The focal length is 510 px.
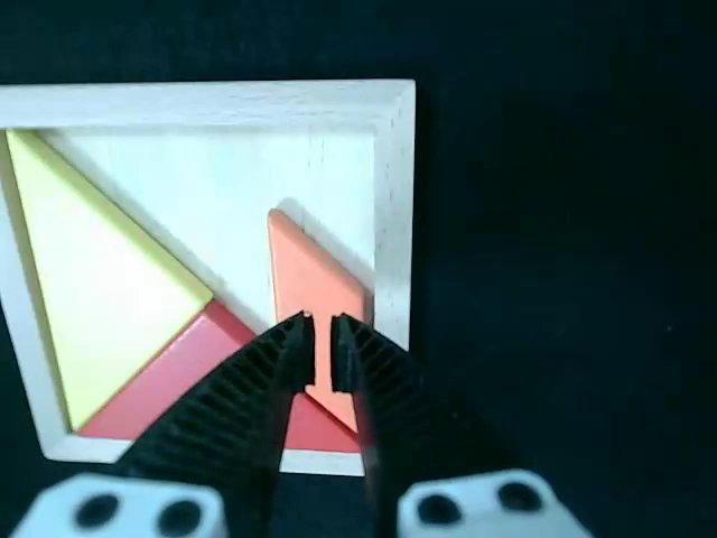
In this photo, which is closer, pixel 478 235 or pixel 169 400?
pixel 478 235

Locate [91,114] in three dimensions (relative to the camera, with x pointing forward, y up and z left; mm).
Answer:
(139, 40, 71)

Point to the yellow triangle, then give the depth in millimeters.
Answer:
(102, 270), 154 millimeters

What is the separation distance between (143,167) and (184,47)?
0.113ft

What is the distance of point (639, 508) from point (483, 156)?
13.7 cm

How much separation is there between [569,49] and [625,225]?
0.05m

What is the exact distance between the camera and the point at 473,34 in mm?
127

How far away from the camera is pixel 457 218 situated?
14.5 cm

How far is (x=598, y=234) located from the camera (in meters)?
0.14

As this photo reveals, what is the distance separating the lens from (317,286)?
152mm

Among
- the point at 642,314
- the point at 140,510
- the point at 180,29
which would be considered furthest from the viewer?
the point at 642,314

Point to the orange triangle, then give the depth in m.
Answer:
[315,281], 0.151 m

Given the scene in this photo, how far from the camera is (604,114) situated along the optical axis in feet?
0.43

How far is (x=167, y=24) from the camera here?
0.13m

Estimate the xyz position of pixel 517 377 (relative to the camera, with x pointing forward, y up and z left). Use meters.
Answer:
(0.162, -0.037, -0.053)

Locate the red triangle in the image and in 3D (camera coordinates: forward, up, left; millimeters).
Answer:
(147,405), at (171, -48, 68)

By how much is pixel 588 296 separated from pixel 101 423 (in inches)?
6.44

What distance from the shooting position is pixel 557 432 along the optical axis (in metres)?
0.17

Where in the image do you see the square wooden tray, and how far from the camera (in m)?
(392,168), 0.139 m

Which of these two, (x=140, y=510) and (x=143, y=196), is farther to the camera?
(x=143, y=196)

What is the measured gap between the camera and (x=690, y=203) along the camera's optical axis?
0.458ft
